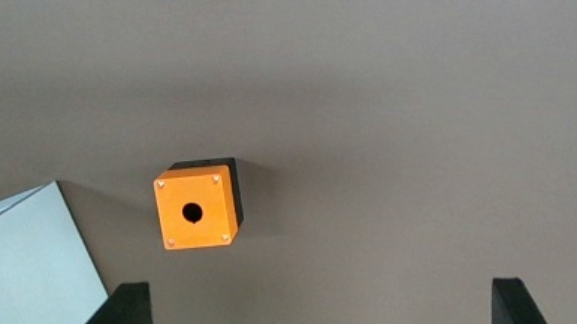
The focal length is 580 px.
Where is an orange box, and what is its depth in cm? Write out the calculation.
Position in the image: (196, 193)
Endpoints: (157, 208), (239, 200)
Apparent span = √((239 − 157)² + (208 − 200)²) = 82 px
Actual span ≈ 8.4 cm
Distance from the camera = focal length × actual span / apparent span = 580 × 8.4 / 82 = 59.4 cm
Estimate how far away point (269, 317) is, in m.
0.691
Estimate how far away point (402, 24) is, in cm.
63.0
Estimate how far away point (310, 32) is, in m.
0.634
